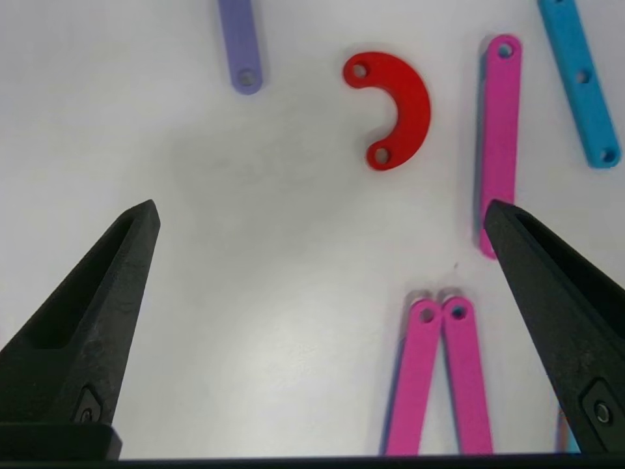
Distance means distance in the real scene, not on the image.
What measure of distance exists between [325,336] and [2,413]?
0.21 meters

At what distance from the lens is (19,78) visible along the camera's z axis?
0.22 meters

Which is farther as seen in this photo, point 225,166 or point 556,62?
point 556,62

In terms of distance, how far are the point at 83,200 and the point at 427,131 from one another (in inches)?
8.02

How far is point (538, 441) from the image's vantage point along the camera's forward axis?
285 millimetres

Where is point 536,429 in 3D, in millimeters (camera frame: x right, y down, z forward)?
(148, 129, 284)

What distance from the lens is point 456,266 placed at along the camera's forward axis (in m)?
0.27

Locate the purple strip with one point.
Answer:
(240, 45)

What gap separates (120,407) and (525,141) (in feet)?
0.97

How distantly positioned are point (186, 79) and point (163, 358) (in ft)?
0.54

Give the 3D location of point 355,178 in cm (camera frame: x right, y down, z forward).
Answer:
(2.6, -3.4, 25.3)

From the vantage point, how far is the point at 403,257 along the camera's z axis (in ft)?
0.86

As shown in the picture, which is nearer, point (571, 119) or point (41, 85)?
point (41, 85)

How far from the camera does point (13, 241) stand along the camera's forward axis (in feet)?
0.75

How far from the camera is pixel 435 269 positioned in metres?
0.27

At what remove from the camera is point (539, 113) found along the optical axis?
26.5cm

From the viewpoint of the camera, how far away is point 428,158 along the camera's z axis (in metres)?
0.26
